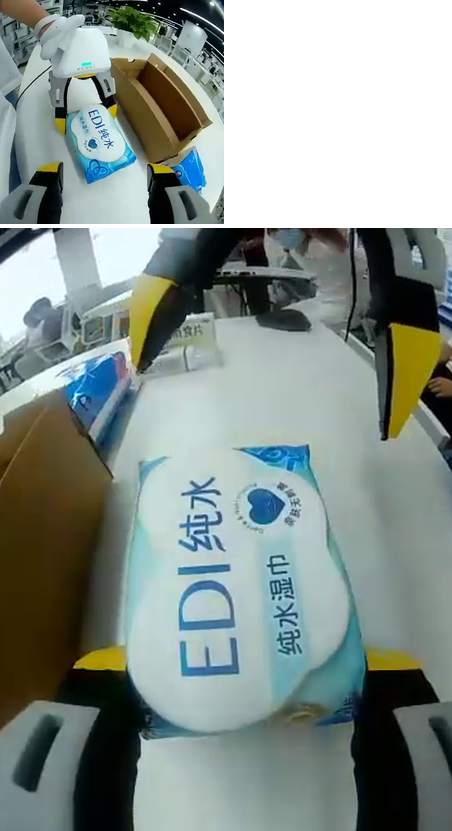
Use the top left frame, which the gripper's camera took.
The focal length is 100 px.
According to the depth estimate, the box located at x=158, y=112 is 0.29 metres from the camera.
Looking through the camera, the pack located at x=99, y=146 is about 0.15 metres away.
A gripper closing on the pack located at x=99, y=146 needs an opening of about 0.08 metres.
